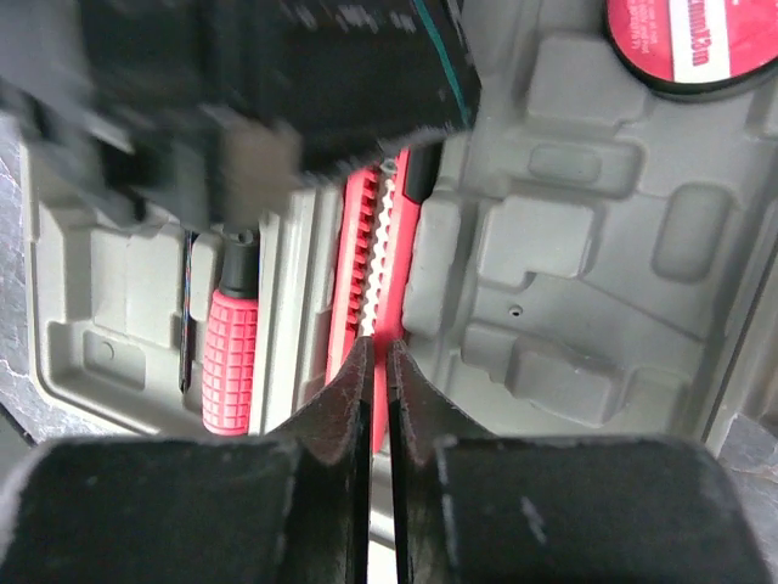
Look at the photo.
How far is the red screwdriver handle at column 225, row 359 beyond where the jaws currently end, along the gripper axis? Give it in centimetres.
0.7
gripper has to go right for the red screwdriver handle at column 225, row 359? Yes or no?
No
